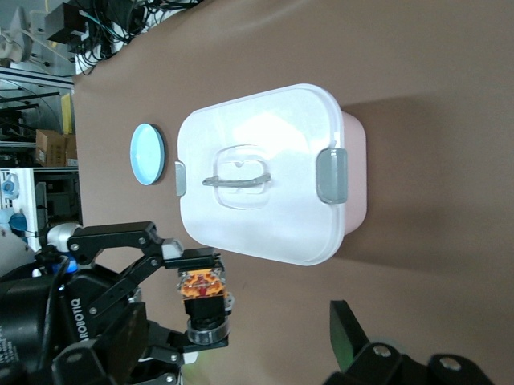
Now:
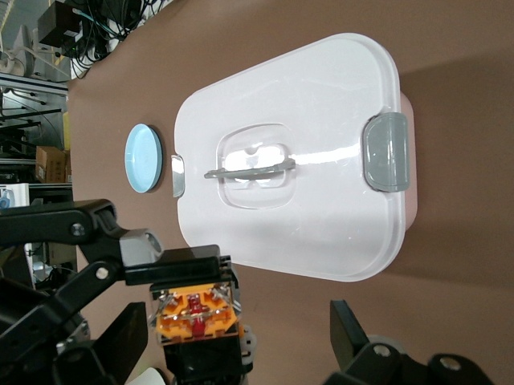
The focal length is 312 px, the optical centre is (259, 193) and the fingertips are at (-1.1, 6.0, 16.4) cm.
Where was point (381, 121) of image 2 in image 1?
[328, 153]
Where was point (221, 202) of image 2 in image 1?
[215, 202]
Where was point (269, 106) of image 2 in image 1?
[252, 131]
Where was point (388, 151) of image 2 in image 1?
[332, 175]
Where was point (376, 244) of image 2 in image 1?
[323, 240]
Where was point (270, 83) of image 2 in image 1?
[252, 114]
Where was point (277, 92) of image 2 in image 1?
[258, 122]
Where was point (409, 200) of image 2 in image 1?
[354, 205]
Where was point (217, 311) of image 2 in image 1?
[212, 283]
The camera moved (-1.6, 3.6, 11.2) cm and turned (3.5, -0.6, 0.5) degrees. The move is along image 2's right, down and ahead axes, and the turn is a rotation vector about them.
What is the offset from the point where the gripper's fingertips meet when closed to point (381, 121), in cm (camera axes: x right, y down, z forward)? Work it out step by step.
Same point in image 1: (328, 153)
Lens distortion: small
With the camera's turn undone = (328, 153) rotated by (-3.5, 0.6, -0.5) degrees = (331, 172)
Parallax in y = 172 - 121 = 51 px
Pixels from centre = 172 - 193 = -21 px
Depth = (focal length * move down - pixels from centre * move ahead) / parallax = (312 * 3.6 - (-21) * 11.2) / 51 = (1123.2 - (-235.2)) / 51 = 1358.4 / 51 = 26.6 cm
Right of the camera = (x - centre x) * depth / focal length = (381 - 259) * 26.6 / 312 = 10.4 cm
Down from the camera = (y - centre y) * depth / focal length = (121 - 193) * 26.6 / 312 = -6.1 cm
From the fingertips = (right, down, depth) - fingertips = (10.4, -6.1, 26.6) - (-1.1, 6.0, 16.4) = (11.5, -12.1, 10.2) cm
Between the fingers? no
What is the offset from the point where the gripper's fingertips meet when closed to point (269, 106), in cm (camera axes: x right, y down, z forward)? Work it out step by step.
Same point in image 1: (252, 131)
Lens distortion: small
With the camera's turn undone = (252, 131) rotated by (-3.5, 0.6, -0.5) degrees = (255, 151)
Parallax in y = 151 - 106 = 45 px
Pixels from centre = 151 - 193 = -42 px
Depth = (focal length * move down - pixels from centre * move ahead) / parallax = (312 * 3.6 - (-42) * 11.2) / 45 = (1123.2 - (-470.4)) / 45 = 1593.6 / 45 = 35.4 cm
Right of the camera ~ 1.2 cm
Down from the camera ~ -10.0 cm
From the fingertips = (right, down, depth) - fingertips = (1.2, -10.0, 35.4) - (-1.1, 6.0, 16.4) = (2.3, -16.0, 19.0) cm
Between the fingers? no
